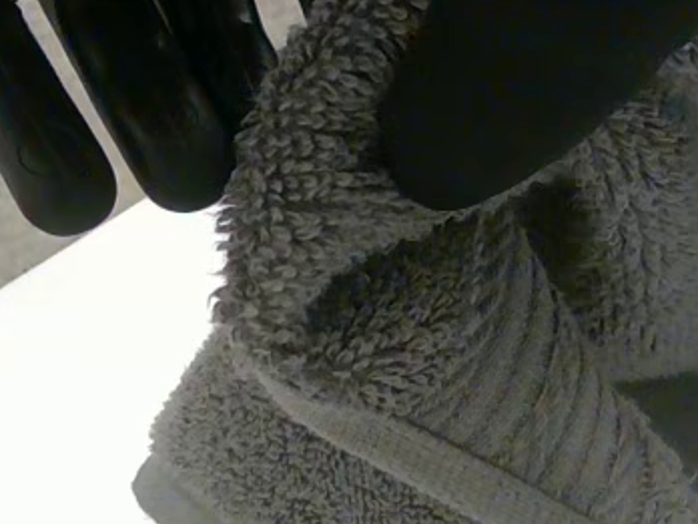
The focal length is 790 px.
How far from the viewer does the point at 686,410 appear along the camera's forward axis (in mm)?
254

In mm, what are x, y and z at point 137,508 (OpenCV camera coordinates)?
(-86, 100, 318)

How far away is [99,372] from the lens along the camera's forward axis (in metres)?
0.44

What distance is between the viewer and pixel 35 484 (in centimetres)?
36.6

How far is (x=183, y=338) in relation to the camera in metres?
0.43

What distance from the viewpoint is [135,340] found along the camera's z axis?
1.500 ft

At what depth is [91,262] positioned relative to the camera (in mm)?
627

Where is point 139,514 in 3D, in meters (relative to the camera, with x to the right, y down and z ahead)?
(-0.084, 0.101, 0.314)

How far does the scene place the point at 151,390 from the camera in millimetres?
396

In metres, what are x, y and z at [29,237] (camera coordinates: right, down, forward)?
(-0.291, -0.022, 0.692)

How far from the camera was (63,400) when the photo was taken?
42.8 cm

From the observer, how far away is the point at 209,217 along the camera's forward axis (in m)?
0.59
